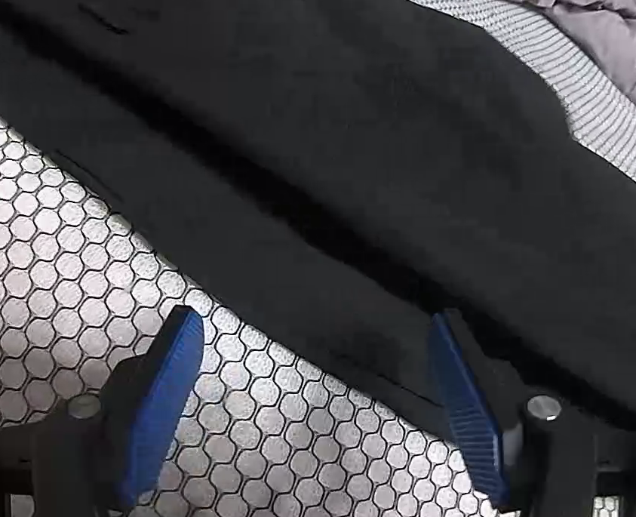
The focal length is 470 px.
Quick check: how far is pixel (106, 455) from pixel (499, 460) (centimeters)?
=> 6.9 cm
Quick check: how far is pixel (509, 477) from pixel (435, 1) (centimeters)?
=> 43.0 cm
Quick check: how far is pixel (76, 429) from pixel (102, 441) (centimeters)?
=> 0.5 cm
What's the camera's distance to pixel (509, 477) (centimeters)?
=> 7.1 cm
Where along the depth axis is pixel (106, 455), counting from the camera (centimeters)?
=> 7.1 cm
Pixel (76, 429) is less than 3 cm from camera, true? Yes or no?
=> no
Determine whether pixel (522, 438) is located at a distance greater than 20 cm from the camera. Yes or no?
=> no
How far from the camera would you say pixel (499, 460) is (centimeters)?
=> 7.5 cm
